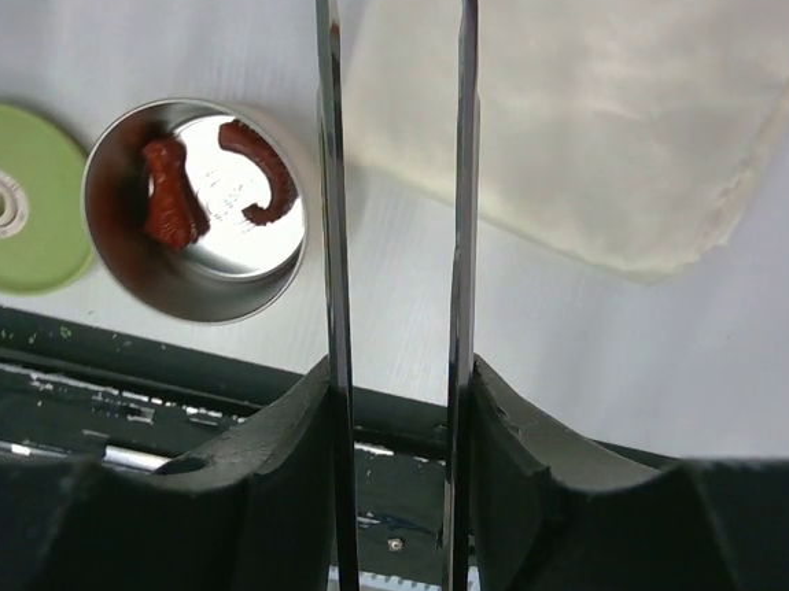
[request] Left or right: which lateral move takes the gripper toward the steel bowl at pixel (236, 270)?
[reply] left
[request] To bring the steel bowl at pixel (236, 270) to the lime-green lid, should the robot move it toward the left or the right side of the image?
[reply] left
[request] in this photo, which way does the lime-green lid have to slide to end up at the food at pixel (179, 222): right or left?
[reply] right
